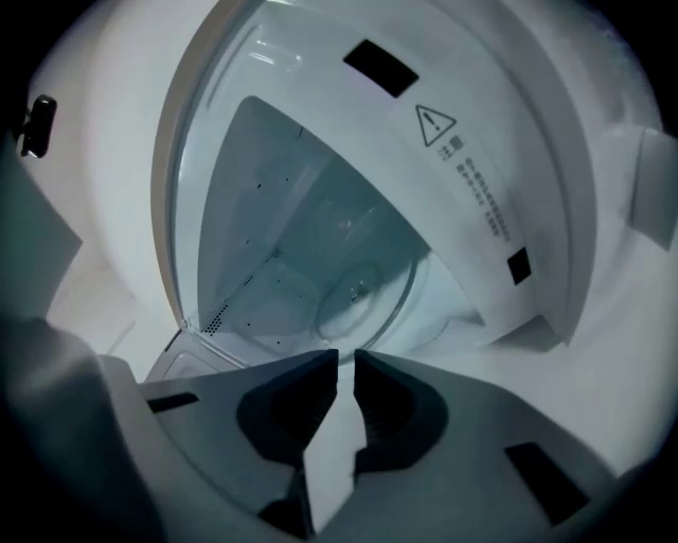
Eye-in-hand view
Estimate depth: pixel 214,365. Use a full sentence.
The camera is separated from pixel 214,365 by 7.2 inches.
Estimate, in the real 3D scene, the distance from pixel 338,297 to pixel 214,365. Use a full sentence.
Taking depth into account, pixel 338,297 and pixel 214,365 are 10.1 inches apart.
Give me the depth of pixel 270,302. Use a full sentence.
The image puts pixel 270,302 at a depth of 12.6 inches.
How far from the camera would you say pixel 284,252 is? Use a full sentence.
From the look of it, pixel 284,252 is 15.1 inches from the camera.
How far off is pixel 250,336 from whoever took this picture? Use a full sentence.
Looking through the camera, pixel 250,336 is about 9.7 inches away.
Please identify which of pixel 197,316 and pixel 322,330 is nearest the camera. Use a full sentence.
In this photo, of pixel 197,316 and pixel 322,330, the one closer to the camera is pixel 197,316.
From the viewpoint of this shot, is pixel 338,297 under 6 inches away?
no
